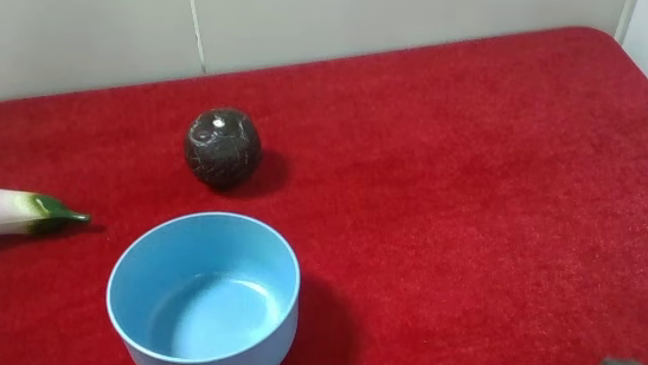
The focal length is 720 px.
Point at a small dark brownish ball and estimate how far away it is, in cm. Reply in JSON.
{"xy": [223, 145], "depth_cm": 52.1}
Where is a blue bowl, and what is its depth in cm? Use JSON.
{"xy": [201, 293], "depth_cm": 47.9}
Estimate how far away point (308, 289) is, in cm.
48.4
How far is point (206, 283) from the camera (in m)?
0.48
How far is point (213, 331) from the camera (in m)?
0.46
